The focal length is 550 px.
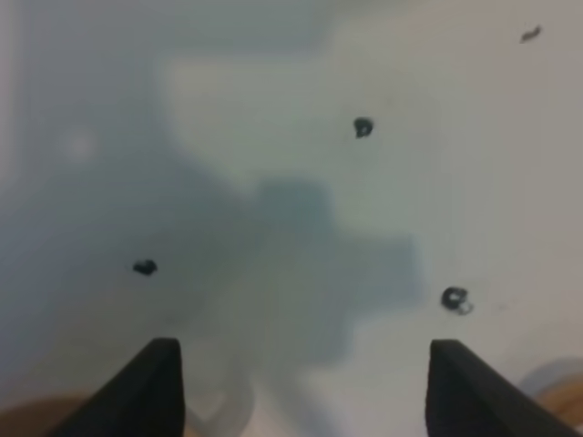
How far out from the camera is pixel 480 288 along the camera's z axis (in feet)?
0.625

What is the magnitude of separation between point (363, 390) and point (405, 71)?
115 millimetres

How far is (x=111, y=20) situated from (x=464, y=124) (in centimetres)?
13.5

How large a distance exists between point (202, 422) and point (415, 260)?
8.8 cm

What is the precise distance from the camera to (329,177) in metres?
0.197

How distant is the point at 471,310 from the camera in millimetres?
188

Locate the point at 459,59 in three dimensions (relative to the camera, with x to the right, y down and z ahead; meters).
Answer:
(0.064, -0.058, 0.210)

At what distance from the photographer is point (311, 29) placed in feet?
0.687

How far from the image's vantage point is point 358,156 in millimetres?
200

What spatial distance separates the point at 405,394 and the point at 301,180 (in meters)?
0.079

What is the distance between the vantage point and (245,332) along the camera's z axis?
0.182 m

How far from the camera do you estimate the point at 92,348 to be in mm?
178

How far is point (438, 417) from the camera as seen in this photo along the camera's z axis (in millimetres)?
113

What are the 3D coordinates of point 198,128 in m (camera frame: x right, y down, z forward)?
(-0.032, -0.031, 0.198)

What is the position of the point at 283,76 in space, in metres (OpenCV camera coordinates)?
(-0.002, -0.051, 0.204)

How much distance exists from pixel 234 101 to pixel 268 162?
26mm

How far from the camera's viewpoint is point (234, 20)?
208mm

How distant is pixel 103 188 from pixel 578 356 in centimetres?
17.0
